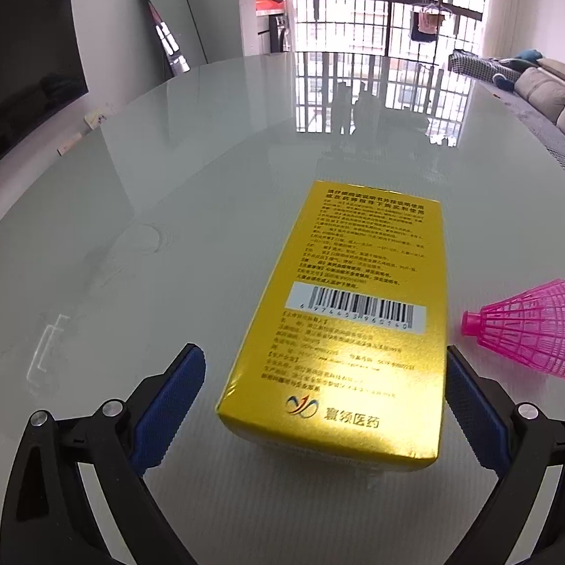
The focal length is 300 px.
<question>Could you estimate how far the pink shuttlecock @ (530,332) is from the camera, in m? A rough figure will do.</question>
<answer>0.14 m.</answer>
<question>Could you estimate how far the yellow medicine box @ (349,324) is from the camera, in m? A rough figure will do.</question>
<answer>0.10 m.</answer>
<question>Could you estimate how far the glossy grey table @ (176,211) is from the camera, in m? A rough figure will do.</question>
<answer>0.24 m.</answer>
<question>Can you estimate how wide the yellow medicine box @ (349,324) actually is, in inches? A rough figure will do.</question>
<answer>Just about 3 in.</answer>
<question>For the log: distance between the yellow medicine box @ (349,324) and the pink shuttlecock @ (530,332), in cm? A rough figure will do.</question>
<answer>It's about 12 cm.</answer>
